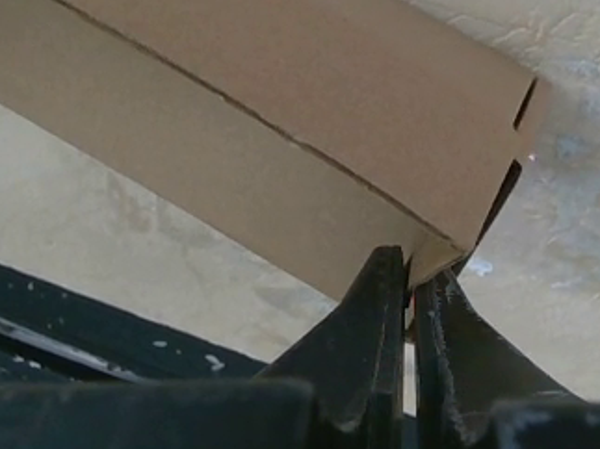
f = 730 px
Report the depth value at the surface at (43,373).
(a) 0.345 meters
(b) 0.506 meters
(a) 0.345 meters
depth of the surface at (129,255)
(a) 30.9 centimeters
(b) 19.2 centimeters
(a) 30.9 centimeters
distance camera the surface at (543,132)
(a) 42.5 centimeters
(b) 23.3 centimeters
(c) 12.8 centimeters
(b) 23.3 centimeters
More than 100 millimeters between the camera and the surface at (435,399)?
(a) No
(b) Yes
(a) No
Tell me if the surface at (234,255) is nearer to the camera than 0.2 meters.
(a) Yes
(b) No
(b) No
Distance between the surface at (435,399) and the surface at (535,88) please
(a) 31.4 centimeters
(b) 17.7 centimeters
(b) 17.7 centimeters
